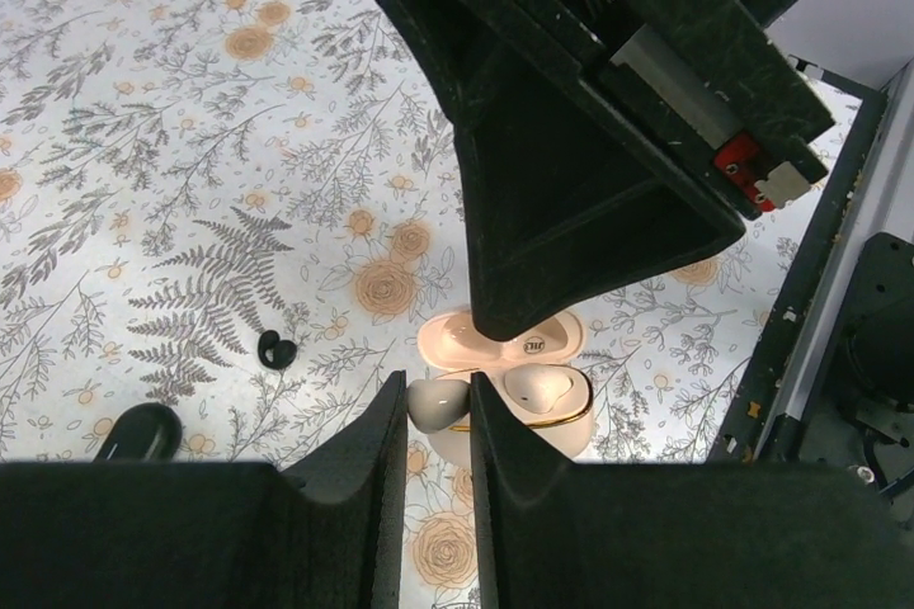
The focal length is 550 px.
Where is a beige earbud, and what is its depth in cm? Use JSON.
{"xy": [540, 383], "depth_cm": 15.3}
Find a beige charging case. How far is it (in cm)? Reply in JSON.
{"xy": [457, 349], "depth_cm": 17.6}
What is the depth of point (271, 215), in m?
0.398
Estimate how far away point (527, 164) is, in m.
0.122
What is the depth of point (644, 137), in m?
0.101
